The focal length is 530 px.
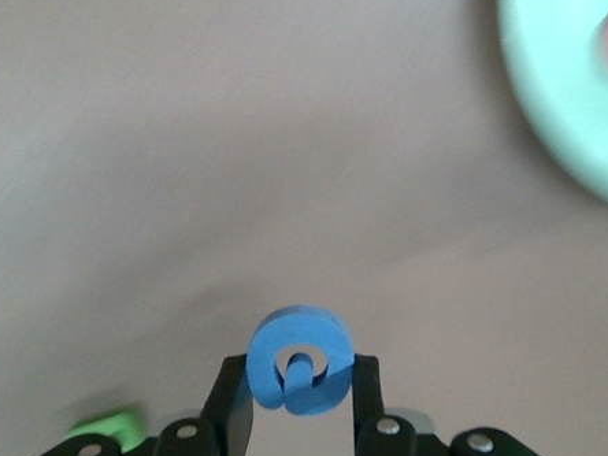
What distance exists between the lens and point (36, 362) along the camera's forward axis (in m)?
0.262

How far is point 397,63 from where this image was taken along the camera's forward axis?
8.70 inches

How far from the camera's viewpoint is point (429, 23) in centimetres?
21.6

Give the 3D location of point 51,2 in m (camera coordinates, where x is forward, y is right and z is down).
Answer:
(0.215, -0.103, -0.092)

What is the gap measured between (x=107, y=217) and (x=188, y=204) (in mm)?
36

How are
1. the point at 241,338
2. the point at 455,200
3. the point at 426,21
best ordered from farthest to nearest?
1. the point at 241,338
2. the point at 455,200
3. the point at 426,21

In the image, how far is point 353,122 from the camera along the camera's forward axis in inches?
9.00

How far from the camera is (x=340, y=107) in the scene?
0.227 meters

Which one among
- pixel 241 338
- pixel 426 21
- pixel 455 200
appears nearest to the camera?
pixel 426 21

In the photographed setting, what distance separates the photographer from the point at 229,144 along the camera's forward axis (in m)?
0.232

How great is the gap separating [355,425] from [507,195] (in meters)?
0.150

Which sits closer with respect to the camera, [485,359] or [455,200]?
[455,200]

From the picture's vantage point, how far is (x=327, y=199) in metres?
0.239

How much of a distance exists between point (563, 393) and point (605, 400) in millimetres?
24

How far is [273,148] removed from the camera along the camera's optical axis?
23.2 centimetres

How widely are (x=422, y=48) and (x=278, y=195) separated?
89 mm

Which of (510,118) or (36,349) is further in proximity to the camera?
(36,349)

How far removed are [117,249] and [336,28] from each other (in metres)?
0.138

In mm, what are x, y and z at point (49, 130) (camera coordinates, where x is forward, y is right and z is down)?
(230, -109, -42)

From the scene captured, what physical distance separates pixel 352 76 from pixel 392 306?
10.9cm

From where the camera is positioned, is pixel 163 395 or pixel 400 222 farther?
pixel 163 395

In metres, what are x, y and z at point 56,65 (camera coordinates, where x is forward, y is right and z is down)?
(0.222, -0.103, -0.068)

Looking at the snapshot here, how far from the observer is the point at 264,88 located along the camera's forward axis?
8.85 inches
